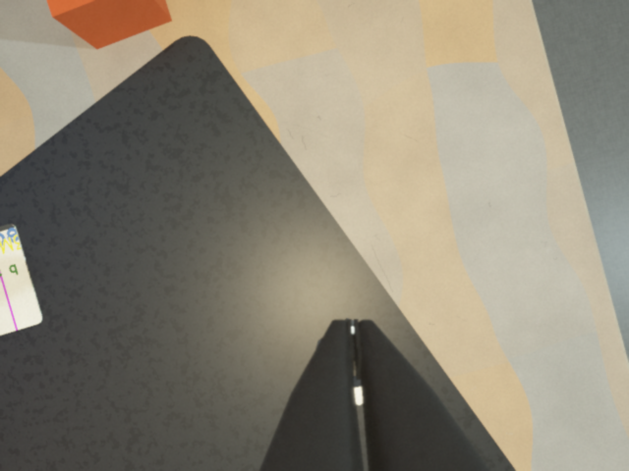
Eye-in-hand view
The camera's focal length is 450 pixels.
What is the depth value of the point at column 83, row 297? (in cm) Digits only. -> 23.1
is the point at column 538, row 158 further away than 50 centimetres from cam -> no
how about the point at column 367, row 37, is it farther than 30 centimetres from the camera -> no
